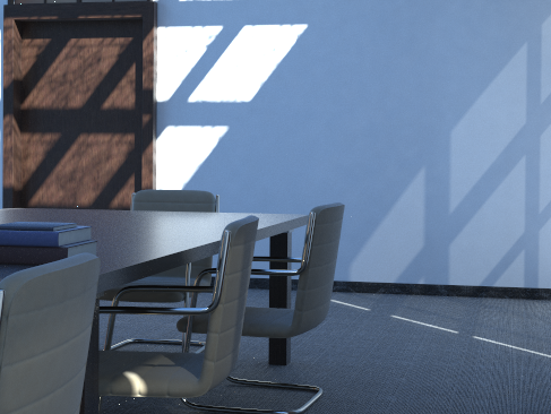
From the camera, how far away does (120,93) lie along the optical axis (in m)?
8.79

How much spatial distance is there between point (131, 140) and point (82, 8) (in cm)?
122

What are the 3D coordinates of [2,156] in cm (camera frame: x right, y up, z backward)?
(-240, 45, -892)

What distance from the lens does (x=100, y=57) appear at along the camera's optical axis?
881 cm

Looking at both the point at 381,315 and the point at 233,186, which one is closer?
the point at 381,315

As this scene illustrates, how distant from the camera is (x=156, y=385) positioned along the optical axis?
334 centimetres

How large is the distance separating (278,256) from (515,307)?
2.83 meters

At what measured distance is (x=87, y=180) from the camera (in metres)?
8.90

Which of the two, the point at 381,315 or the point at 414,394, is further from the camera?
the point at 381,315

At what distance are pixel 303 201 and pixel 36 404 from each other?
6.41 m

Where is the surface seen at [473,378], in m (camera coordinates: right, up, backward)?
(1.02, -0.88, -5.17)

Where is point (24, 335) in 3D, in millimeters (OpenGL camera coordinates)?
(-475, -242, -1927)

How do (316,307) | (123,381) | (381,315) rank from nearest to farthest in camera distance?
1. (123,381)
2. (316,307)
3. (381,315)

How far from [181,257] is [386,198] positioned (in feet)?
16.2

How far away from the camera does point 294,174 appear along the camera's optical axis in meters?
8.39

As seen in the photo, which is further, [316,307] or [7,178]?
[7,178]

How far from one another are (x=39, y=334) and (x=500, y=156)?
645cm

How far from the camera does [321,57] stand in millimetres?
8289

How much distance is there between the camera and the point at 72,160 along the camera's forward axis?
8922mm

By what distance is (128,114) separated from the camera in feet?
28.8

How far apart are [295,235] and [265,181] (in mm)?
525

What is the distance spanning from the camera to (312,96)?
833 centimetres

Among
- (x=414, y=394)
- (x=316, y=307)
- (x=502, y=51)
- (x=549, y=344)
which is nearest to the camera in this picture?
(x=316, y=307)
